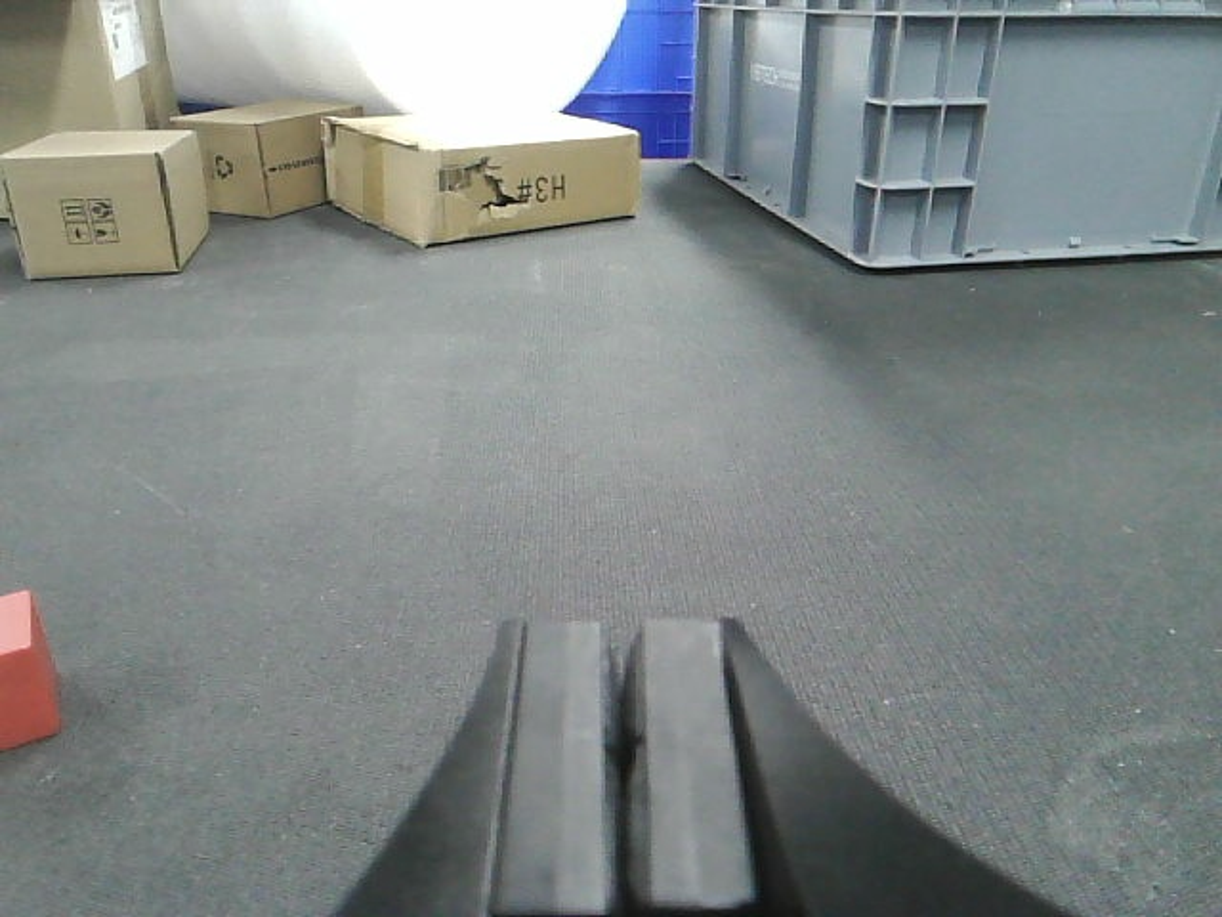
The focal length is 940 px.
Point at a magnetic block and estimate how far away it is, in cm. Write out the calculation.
Location: (21, 667)
Edges: (30, 593), (30, 742)
Span in the image = 742 - 593 = 149 px
Actual span ≈ 4.7 cm
Distance = focal length · actual span / span in the image = 940 · 4.7 / 149 = 29.7 cm
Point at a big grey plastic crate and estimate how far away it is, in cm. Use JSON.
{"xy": [965, 125], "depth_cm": 73.6}
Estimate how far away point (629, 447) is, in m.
0.500
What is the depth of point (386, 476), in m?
0.470
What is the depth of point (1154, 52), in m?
0.735
